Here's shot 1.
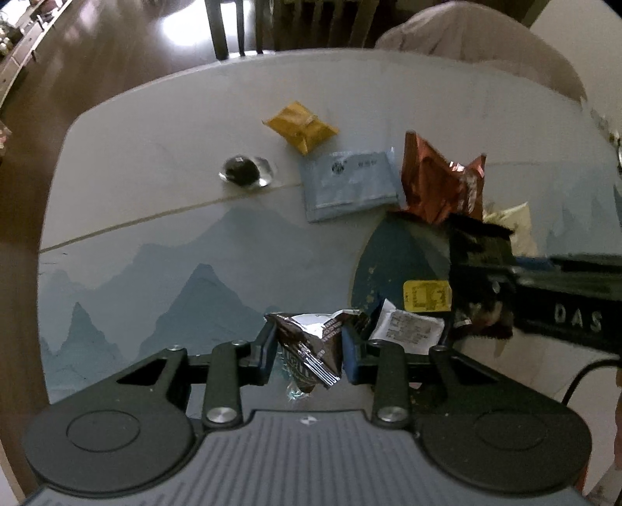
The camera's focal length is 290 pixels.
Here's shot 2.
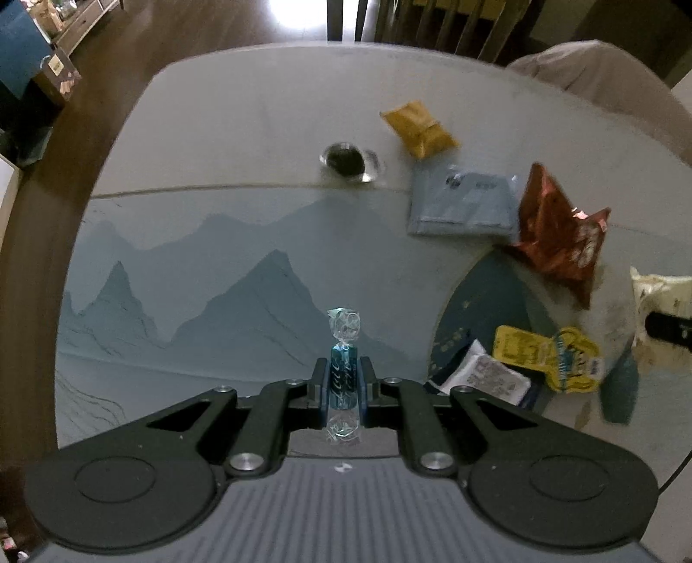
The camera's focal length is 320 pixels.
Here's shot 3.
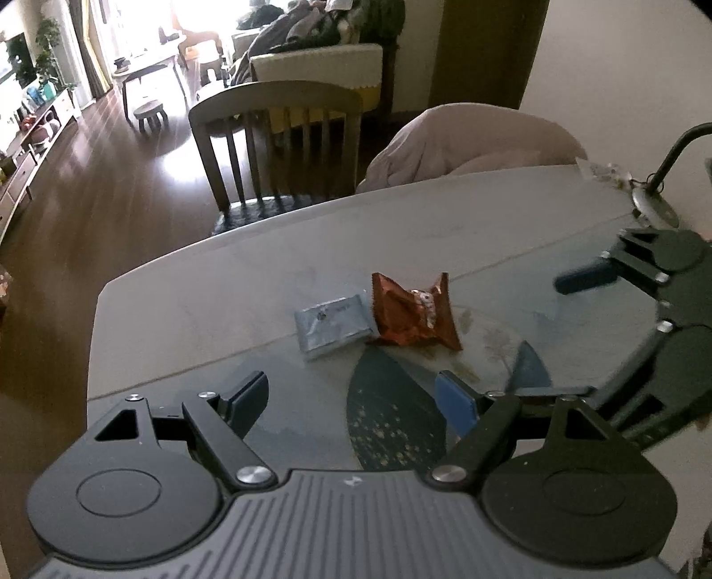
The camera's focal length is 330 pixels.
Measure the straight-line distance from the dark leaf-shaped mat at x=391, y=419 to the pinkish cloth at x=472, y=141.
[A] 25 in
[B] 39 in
[A] 25 in
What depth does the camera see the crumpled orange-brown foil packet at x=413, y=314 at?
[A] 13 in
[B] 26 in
[A] 13 in
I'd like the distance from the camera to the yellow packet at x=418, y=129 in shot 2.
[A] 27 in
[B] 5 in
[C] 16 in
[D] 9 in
[D] 9 in
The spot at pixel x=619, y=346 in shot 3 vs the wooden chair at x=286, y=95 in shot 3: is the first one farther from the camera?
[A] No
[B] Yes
[A] No
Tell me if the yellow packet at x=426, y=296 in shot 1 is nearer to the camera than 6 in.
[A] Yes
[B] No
[B] No
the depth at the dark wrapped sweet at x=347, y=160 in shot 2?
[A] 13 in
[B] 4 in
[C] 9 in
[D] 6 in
[C] 9 in
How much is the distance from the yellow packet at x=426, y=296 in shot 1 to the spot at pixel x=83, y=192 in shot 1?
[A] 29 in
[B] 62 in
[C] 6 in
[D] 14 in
[D] 14 in
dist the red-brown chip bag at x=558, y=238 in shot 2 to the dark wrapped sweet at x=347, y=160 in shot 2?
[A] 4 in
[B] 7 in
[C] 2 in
[B] 7 in
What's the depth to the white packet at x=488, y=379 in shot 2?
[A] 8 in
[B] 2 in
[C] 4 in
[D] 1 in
[A] 8 in
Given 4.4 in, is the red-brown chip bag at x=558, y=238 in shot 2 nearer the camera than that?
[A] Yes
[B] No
[B] No
